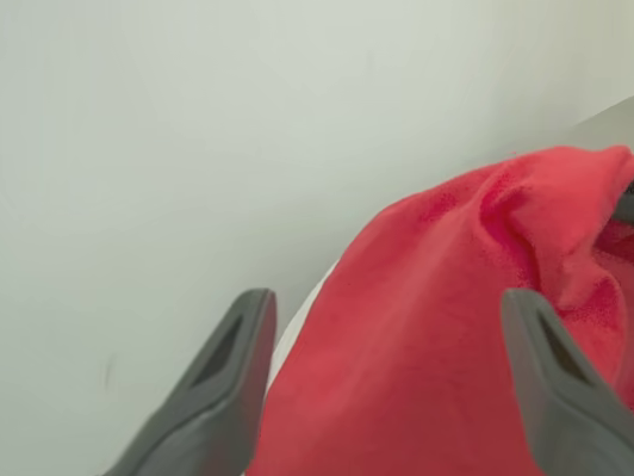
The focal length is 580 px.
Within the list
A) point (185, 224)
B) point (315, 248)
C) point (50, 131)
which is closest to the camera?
point (50, 131)

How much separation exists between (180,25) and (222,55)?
0.064 meters

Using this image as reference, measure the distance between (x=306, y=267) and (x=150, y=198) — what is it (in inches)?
11.42

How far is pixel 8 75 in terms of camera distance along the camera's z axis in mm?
636

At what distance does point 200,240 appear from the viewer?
826mm

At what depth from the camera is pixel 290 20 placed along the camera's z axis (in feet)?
2.708

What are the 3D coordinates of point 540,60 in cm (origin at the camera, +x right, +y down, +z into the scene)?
(49.7, -39.9, 124.7)

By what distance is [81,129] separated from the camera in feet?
2.274

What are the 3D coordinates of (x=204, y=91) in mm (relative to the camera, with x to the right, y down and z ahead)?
(-141, -187, 776)

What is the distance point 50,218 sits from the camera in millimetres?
693

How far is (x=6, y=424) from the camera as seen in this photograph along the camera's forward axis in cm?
71.2

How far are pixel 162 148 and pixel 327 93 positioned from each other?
0.889ft

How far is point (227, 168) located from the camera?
827mm

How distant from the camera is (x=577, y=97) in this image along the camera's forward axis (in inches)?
55.23

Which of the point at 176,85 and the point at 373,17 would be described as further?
the point at 373,17

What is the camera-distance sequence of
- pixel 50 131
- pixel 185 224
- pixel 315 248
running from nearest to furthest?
pixel 50 131 < pixel 185 224 < pixel 315 248

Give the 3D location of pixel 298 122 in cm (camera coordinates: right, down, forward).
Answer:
(-2.5, -17.2, 88.1)

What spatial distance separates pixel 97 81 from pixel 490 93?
77.1 cm

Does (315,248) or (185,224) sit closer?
(185,224)

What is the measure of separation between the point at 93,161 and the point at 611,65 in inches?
53.96

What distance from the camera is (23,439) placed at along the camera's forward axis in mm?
728

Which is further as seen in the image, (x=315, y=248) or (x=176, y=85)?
(x=315, y=248)

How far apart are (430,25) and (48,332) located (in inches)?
29.70
